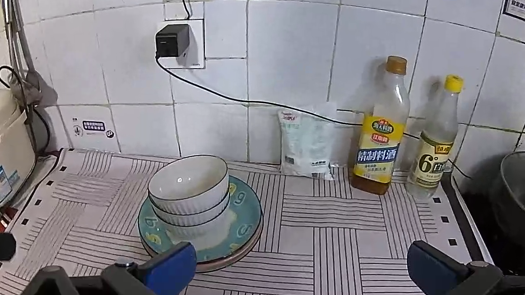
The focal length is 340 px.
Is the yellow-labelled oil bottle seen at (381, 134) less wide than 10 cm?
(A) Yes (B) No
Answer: A
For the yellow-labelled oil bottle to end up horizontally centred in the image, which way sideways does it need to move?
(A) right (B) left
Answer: B
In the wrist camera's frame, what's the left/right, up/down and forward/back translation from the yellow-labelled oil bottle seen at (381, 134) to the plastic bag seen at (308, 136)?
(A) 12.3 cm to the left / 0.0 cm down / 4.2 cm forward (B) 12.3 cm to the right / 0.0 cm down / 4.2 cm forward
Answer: A
